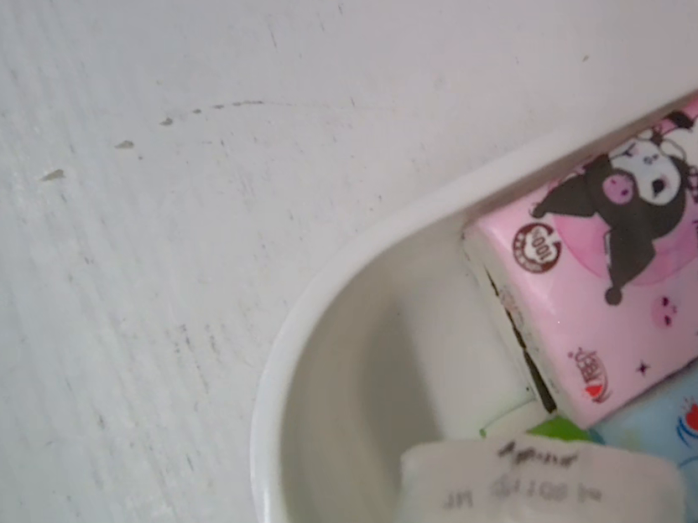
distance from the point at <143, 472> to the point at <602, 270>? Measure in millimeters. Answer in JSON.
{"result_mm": 137}
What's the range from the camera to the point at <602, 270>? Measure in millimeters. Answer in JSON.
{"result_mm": 116}
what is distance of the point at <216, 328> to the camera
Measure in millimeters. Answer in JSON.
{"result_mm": 180}
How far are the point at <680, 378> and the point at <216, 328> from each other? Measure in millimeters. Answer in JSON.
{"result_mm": 129}
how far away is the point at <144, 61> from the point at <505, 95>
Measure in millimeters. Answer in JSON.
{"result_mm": 103}
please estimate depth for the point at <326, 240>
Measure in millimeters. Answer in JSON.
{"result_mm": 180}
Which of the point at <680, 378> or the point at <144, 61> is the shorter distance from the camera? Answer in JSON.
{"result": "point at <680, 378>"}
